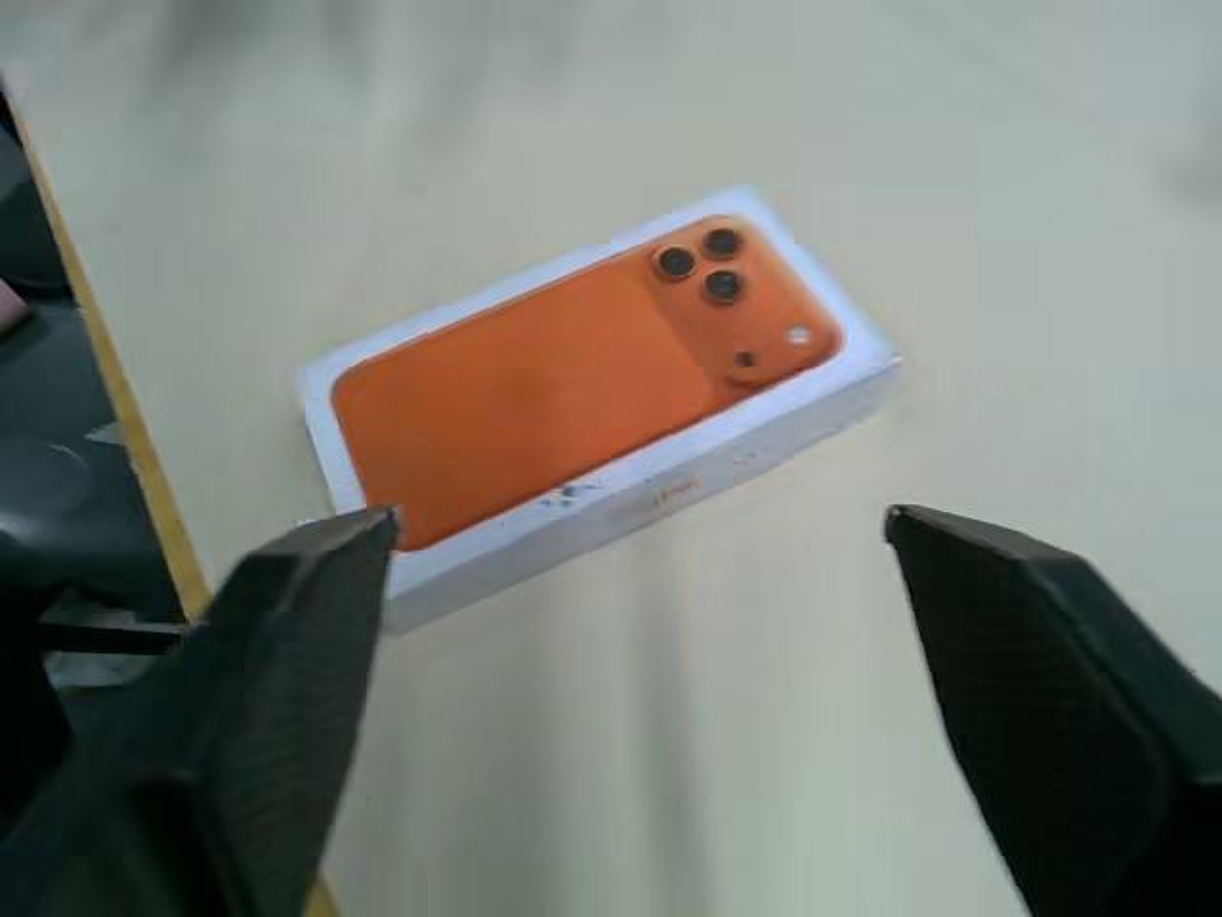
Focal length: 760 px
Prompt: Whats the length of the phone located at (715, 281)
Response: It comes to about 141 mm.

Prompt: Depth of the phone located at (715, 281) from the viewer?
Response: The camera is 226 mm from the phone located at (715, 281).

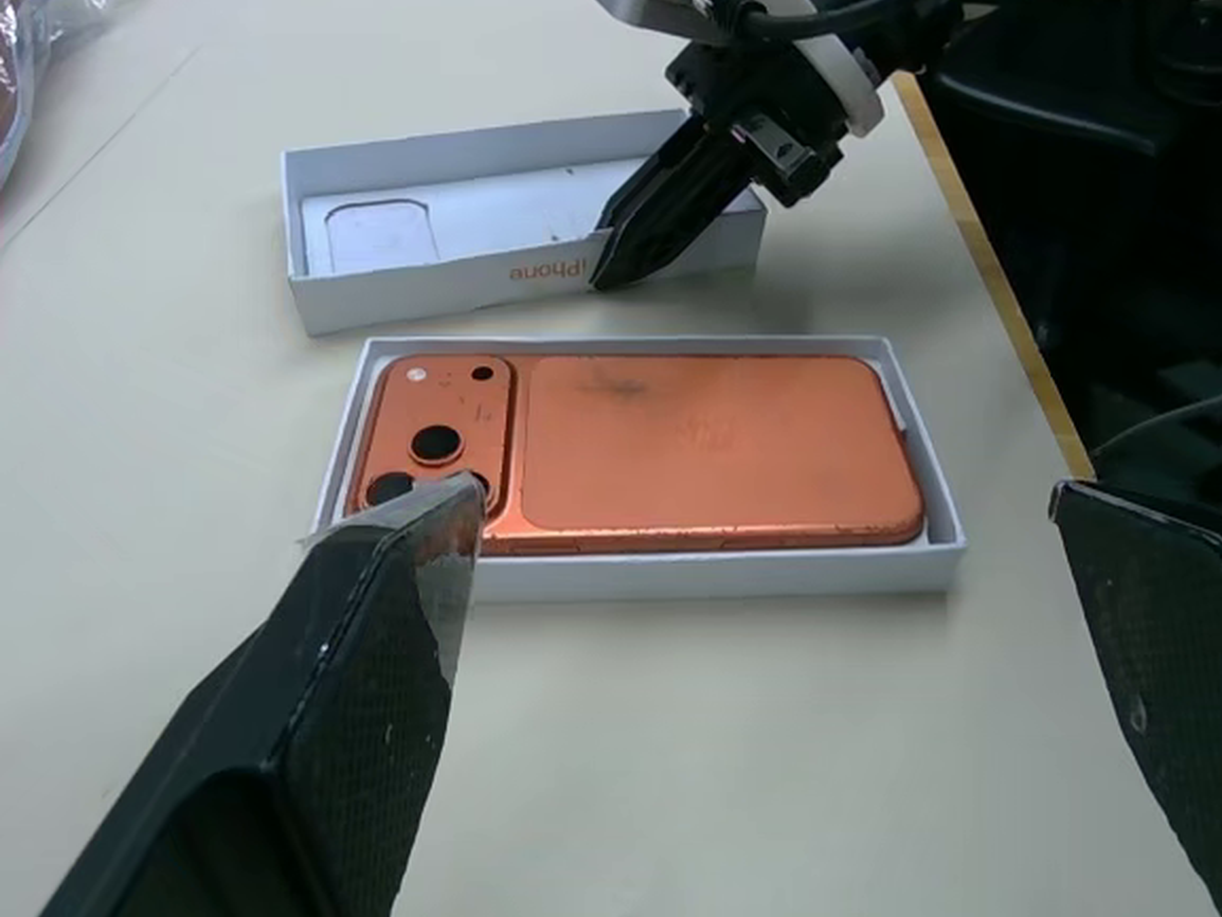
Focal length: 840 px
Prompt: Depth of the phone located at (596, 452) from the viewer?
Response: The camera is 243 mm from the phone located at (596, 452).

